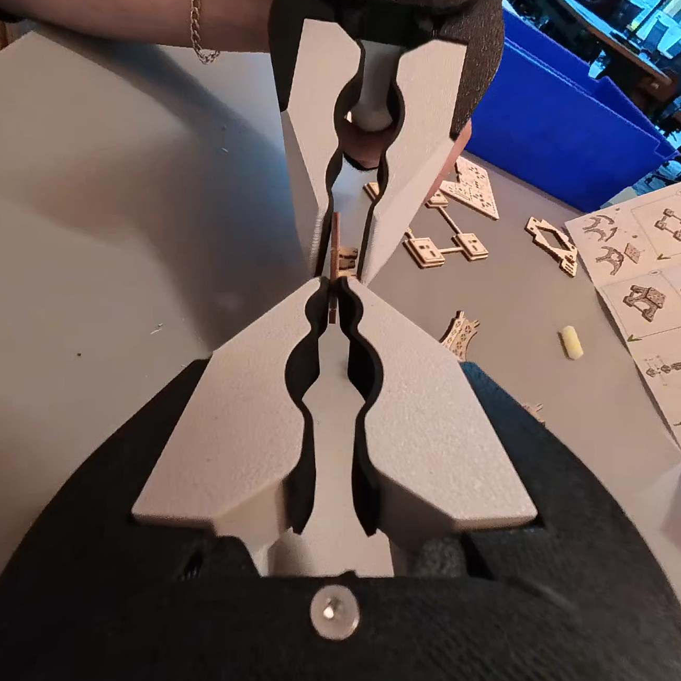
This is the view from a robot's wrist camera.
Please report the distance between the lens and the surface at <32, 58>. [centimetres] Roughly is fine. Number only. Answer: 24
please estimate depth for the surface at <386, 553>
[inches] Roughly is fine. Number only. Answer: 7
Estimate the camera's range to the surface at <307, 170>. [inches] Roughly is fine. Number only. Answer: 6
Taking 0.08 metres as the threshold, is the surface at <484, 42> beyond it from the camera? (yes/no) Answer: Yes.
